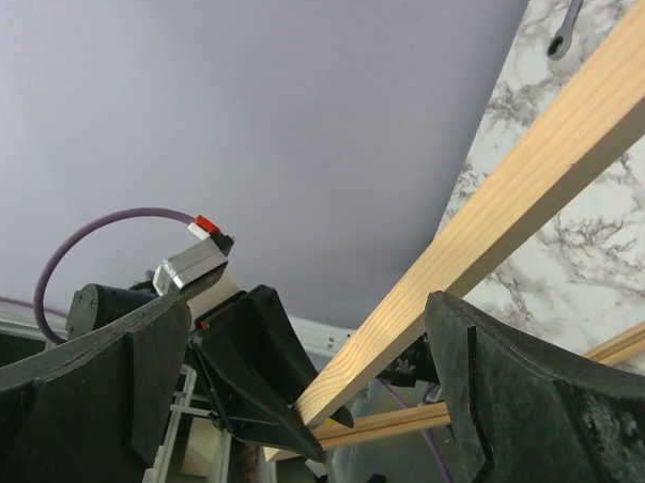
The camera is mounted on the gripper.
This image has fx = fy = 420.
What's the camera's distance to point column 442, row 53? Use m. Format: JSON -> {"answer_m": 0.800}
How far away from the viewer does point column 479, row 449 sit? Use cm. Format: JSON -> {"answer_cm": 9.7}
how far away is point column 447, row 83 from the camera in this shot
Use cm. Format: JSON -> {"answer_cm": 81.9}
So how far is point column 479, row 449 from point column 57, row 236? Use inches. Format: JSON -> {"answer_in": 36.3}
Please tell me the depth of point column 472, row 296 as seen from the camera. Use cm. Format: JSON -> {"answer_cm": 68.6}
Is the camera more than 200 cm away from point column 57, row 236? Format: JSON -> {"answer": false}
